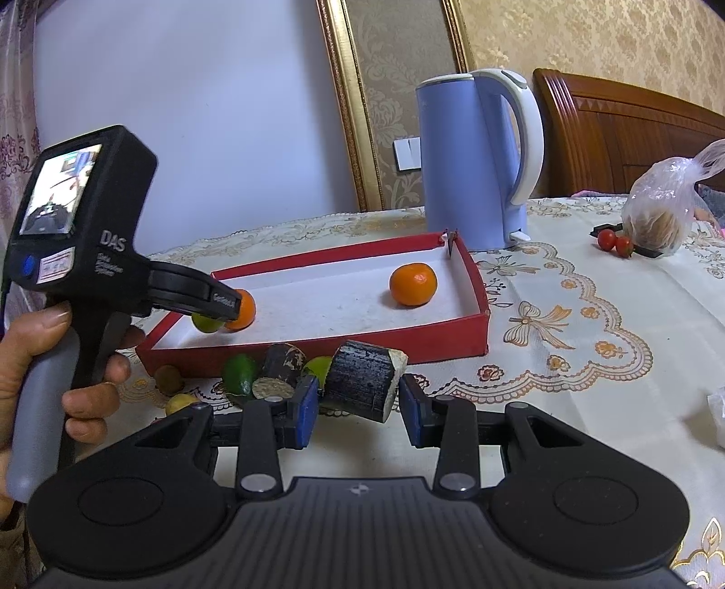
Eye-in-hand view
How far into the scene is the spot at (600, 355), counting from the camera? -> Around 201 mm.
What's the distance from my viewpoint to the spot at (319, 193)? -> That's 1020 mm.
what depth is the spot at (426, 380) at -> 227 mm or so.
Please give distance of the spot at (319, 335) from the spot at (319, 193). -> Approximately 811 mm.
Of the two, the spot at (160, 99) and the spot at (319, 335), which one is farther back? -> The spot at (160, 99) is further away.
Can you tell how far the spot at (315, 15) is from the camera? -> The depth is 759 mm.
